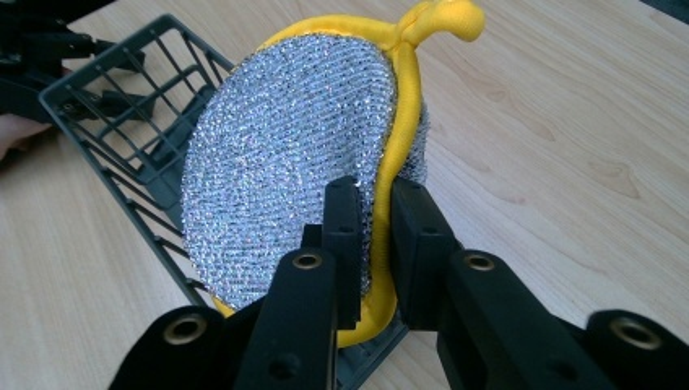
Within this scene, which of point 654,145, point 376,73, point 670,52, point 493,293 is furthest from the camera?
point 670,52

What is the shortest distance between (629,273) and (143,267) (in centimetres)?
33.0

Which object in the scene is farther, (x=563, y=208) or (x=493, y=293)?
(x=563, y=208)

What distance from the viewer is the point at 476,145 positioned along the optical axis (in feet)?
0.899

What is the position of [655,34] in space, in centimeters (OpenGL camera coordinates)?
(27.1, 13.9, -30.6)

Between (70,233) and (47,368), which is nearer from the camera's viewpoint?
(47,368)

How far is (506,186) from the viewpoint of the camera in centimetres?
25.7

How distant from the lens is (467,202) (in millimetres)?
254

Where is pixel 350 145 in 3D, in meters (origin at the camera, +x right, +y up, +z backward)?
(0.002, 0.015, -0.111)

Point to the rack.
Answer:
[122, 153]

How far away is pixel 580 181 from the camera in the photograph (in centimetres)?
25.2

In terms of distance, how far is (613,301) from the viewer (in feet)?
0.708

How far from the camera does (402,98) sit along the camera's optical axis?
0.106m

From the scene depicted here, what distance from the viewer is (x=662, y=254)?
226 mm

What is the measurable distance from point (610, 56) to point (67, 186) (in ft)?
1.563

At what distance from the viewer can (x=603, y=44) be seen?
0.307 m

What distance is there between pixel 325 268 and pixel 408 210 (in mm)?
28

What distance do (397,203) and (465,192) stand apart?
0.180m
